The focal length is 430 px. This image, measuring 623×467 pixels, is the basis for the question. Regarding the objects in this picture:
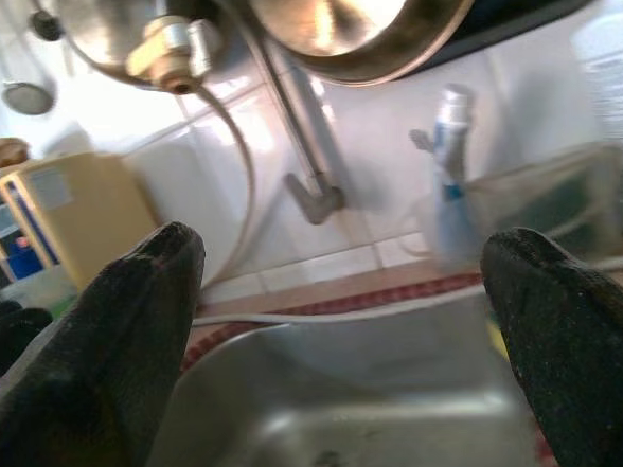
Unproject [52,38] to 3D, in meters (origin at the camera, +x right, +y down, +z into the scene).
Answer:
(-0.382, -0.287, 0.616)

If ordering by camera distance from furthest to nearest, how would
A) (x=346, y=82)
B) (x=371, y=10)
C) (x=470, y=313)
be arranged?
(x=346, y=82) → (x=470, y=313) → (x=371, y=10)

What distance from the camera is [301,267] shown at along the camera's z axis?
61.3cm

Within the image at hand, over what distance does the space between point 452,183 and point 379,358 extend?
0.219 metres

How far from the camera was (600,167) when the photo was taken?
34.2 centimetres

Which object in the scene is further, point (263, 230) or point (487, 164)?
point (263, 230)

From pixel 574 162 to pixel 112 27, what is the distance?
475 mm

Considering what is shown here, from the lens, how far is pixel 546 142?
43.3 cm

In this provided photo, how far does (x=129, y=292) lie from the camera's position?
6.8 centimetres

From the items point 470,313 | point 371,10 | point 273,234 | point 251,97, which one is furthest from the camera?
point 273,234

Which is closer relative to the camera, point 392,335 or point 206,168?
point 392,335

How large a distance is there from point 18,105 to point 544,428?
2.713 feet

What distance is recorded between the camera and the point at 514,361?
87 mm

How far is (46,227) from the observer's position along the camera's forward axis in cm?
51.2

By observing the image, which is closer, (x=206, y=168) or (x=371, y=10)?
(x=371, y=10)

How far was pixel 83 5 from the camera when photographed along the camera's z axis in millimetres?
444

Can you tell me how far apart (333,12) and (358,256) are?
29.9cm

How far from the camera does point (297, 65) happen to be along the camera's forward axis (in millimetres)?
502

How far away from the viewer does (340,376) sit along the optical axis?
53.1cm

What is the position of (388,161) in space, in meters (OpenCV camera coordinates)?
(0.093, -0.087, 0.507)

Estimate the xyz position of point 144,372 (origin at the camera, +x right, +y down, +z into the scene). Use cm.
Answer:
(-2.7, 2.2, 6.8)

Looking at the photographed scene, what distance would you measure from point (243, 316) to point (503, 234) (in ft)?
1.715

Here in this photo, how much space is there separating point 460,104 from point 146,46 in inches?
10.74
